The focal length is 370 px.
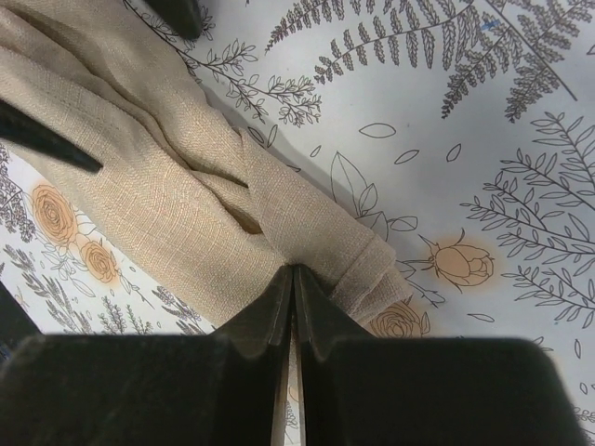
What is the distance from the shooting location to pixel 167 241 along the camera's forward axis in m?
0.150

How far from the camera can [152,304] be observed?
0.209m

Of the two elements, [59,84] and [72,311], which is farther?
[72,311]

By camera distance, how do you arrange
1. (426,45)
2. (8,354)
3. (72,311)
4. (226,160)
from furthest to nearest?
(8,354) → (72,311) → (226,160) → (426,45)

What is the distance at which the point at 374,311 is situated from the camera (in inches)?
5.27

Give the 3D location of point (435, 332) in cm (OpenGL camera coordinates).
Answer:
(5.4, -4.1, -14.2)

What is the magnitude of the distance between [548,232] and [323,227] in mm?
72

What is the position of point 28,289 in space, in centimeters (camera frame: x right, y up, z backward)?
(-19.7, -4.6, -26.4)

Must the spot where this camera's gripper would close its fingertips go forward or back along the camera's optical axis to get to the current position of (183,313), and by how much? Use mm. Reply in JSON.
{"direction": "forward", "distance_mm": 51}

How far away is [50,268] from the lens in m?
0.242

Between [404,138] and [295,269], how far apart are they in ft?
0.198

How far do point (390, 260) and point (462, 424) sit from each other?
3.84 inches

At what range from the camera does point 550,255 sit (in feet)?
0.381

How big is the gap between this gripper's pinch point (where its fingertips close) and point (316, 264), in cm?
2.0

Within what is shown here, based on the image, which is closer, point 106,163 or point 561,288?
point 561,288

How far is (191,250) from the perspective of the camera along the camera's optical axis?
149 mm

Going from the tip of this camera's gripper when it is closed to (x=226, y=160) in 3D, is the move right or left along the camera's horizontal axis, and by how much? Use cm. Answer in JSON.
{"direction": "left", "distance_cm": 2.6}

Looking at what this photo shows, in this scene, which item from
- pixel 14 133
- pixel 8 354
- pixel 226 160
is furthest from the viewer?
pixel 8 354

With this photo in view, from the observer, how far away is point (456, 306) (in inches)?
5.31

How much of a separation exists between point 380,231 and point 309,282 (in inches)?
1.43

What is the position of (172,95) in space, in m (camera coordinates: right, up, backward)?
(-0.048, 0.051, -0.141)

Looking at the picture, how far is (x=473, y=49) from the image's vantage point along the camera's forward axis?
0.107m

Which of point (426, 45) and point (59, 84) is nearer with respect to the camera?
point (426, 45)

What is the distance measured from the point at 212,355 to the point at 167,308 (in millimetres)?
186

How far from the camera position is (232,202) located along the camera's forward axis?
13.9 centimetres

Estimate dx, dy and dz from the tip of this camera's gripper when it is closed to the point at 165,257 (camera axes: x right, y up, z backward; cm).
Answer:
(-5.3, 0.6, -0.2)
